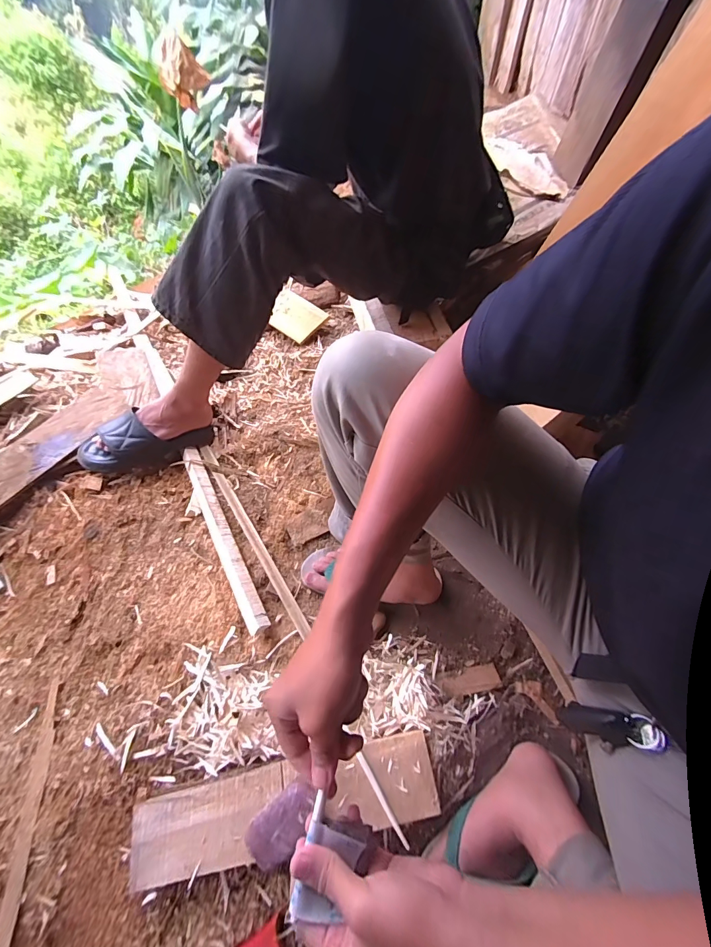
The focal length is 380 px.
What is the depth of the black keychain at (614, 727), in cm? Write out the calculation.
Endpoints: (559, 718), (669, 739)
Actual size ≈ 11.5 cm
Size in pixels = sqrt((669 - 559)^2 + (739 - 718)^2) = 112 px
Distance = focal length * actual size / size in pixels = 380 * 11.5 / 112 = 39.0 cm
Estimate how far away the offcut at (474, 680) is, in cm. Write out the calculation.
Endpoints: (440, 687), (499, 675)
Actual size ≈ 10.0 cm
Size in pixels = sqrt((499 - 440)^2 + (687 - 675)^2) = 60 px
Distance = focal length * actual size / size in pixels = 380 * 10.0 / 60 = 63.3 cm
